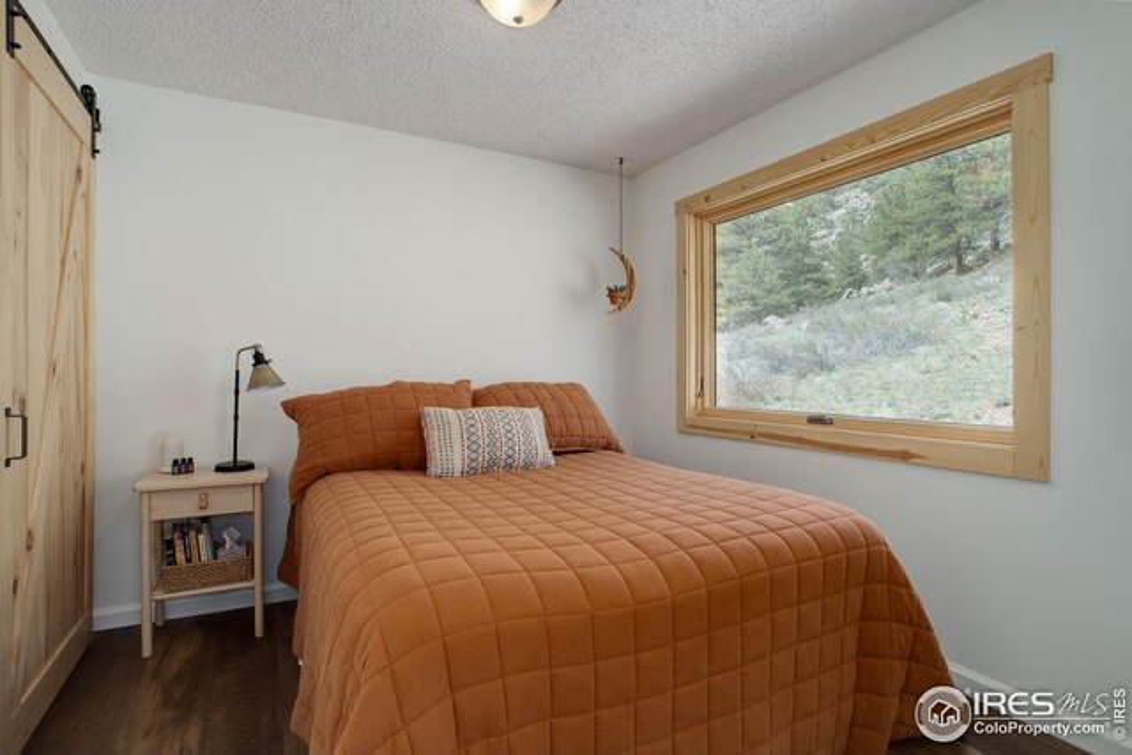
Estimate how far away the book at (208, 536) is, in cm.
244.3
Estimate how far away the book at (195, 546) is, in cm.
241.0
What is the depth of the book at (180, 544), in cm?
238.9
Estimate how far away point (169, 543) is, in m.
2.443
